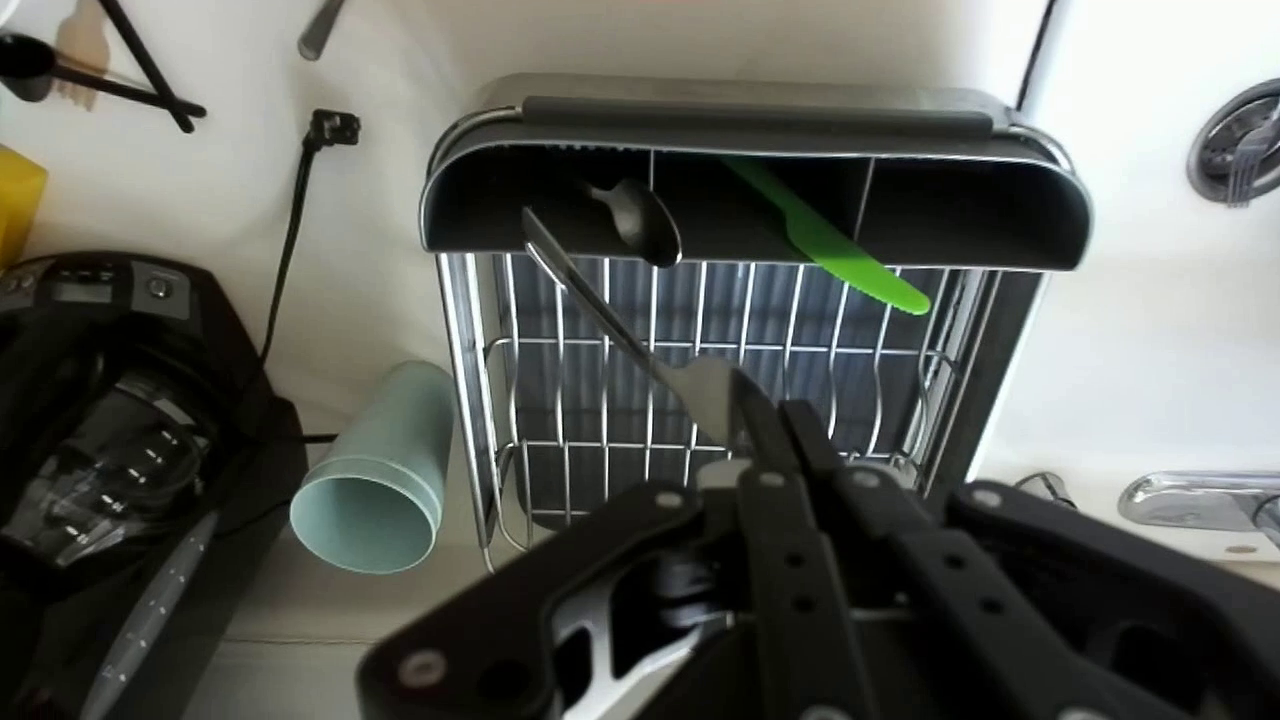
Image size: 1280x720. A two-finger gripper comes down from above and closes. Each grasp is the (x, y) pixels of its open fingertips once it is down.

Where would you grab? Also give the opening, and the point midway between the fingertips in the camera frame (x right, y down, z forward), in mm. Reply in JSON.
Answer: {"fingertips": [[338, 84], [352, 152]], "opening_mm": 41, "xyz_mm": [-185, -151, 451]}

